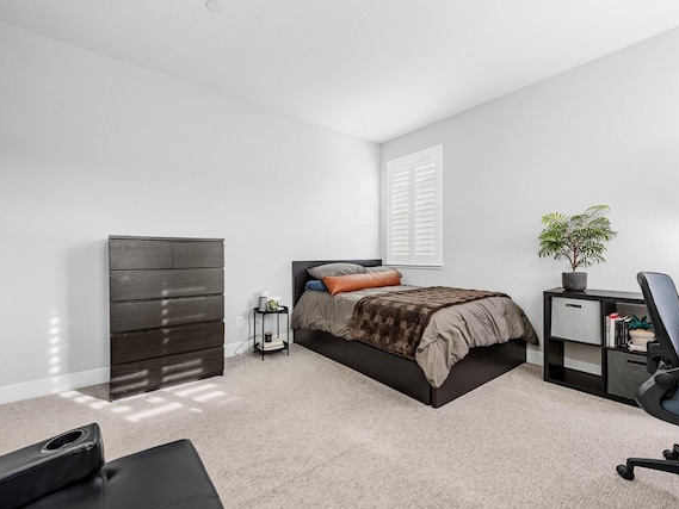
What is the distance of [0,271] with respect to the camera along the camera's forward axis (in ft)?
8.20

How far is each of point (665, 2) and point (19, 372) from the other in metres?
5.32

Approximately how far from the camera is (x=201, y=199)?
11.1 feet

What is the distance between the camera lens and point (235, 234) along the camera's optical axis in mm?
3635

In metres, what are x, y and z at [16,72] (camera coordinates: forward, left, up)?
(2.54, 2.44, 1.38)

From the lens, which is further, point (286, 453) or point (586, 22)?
point (586, 22)

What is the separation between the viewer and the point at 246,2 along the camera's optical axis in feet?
7.41

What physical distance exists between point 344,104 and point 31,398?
12.7 feet

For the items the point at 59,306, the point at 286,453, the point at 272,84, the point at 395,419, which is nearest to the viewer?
the point at 286,453

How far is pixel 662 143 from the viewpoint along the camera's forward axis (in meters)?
2.58

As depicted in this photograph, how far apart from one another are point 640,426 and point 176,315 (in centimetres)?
343

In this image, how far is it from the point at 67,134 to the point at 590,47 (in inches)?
170

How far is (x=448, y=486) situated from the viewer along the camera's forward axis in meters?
1.61

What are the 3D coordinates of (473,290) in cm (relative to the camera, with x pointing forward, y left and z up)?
(368, -148, -40)

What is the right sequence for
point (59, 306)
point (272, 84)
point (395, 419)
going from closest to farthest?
1. point (395, 419)
2. point (59, 306)
3. point (272, 84)

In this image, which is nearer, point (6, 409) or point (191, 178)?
point (6, 409)

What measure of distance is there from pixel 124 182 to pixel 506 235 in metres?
3.75

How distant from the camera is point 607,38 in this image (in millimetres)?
2598

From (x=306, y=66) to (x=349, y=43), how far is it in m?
0.50

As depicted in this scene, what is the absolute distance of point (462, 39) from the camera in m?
2.60

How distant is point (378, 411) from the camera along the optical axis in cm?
236

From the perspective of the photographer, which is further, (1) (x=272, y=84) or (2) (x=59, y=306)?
(1) (x=272, y=84)

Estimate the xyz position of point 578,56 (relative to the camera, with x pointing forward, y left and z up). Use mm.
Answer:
(2835, -2033, 1687)
